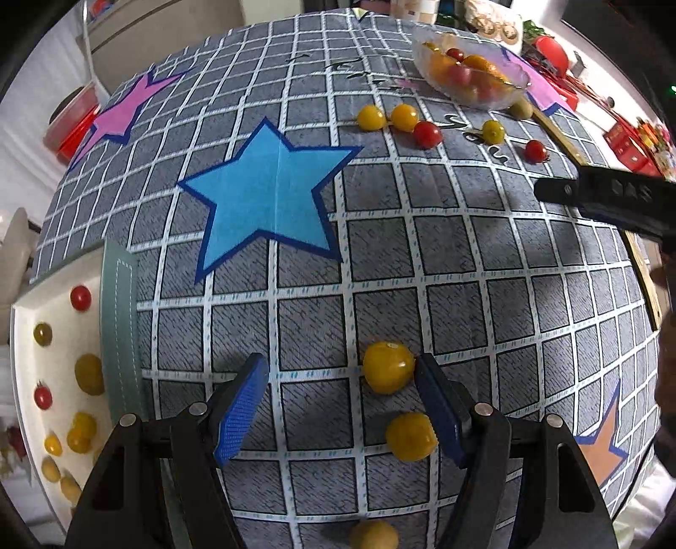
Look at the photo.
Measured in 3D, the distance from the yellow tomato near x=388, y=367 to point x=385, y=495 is 75 mm.
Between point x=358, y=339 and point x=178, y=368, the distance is 103 mm.
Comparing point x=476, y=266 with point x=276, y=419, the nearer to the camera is point x=276, y=419.
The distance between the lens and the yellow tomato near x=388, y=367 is 111 mm.
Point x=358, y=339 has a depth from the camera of 128 mm.
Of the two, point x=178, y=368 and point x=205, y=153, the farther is point x=205, y=153.
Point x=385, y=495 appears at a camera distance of 105 mm.
